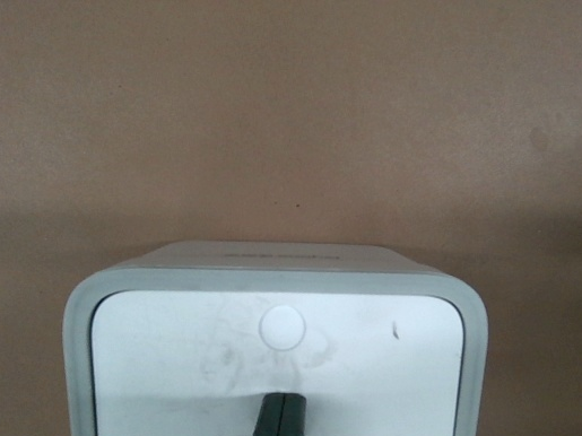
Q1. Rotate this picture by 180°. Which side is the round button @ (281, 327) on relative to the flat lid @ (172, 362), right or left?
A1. Left

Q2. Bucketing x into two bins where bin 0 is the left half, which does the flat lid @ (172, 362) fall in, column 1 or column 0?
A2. Column 0

